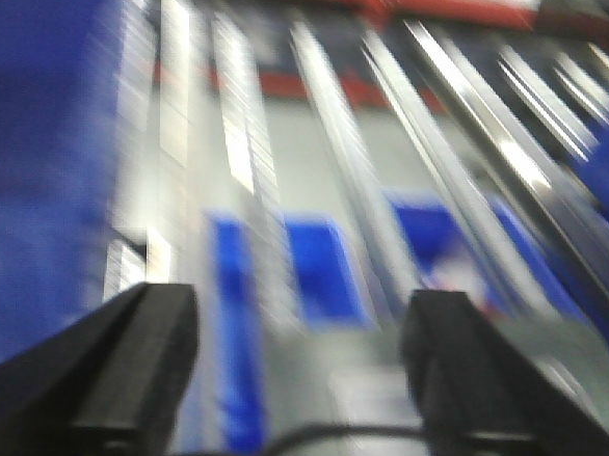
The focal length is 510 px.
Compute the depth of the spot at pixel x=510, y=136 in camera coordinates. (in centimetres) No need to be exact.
~78 centimetres.
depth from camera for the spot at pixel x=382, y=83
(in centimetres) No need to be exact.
~89 centimetres.
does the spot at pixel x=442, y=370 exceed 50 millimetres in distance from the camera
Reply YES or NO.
YES.
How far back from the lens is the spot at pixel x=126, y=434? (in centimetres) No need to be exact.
~8 centimetres.
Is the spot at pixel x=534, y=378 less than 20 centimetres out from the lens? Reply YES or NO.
YES.
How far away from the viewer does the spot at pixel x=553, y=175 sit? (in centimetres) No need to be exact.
~72 centimetres.
